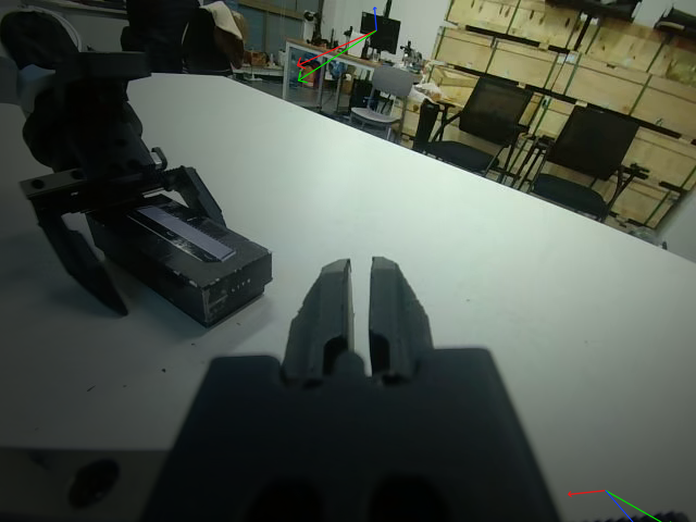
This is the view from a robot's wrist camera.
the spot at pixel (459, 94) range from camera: 2.54 m
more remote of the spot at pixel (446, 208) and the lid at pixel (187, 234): the spot at pixel (446, 208)
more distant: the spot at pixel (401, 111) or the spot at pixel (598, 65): the spot at pixel (401, 111)
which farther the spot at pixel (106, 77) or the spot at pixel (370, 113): the spot at pixel (370, 113)
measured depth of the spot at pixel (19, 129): 0.35 m
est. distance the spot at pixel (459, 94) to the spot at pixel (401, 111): 0.47 m
